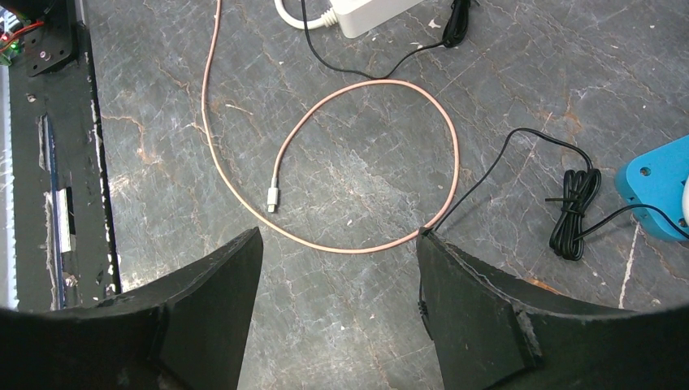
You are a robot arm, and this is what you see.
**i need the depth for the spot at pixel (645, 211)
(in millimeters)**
That's 216 millimeters.

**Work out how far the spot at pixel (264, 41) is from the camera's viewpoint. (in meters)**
Somewhere near 0.343 meters.

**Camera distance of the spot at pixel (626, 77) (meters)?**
Somewhere near 0.249 meters.

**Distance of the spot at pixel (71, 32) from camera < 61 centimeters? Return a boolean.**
true

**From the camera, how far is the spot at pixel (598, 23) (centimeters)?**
About 26.2 centimeters from the camera.

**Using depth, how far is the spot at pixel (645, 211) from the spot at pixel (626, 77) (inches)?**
It comes to 4.0 inches.

